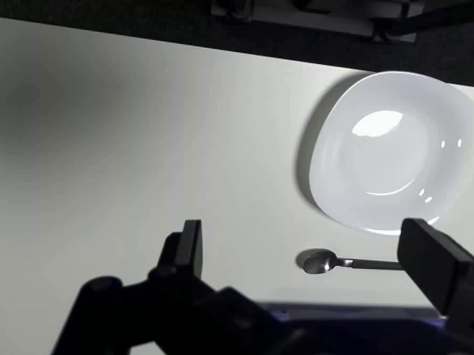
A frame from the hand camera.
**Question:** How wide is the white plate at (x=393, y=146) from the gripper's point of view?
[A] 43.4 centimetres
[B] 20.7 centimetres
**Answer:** B

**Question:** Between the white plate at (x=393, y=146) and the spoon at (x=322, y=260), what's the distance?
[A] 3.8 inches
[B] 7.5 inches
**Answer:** B

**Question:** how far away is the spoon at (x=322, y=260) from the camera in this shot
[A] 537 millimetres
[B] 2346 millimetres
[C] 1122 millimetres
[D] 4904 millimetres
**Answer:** A

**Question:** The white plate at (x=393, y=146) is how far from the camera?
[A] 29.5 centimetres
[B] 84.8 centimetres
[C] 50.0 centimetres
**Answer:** C

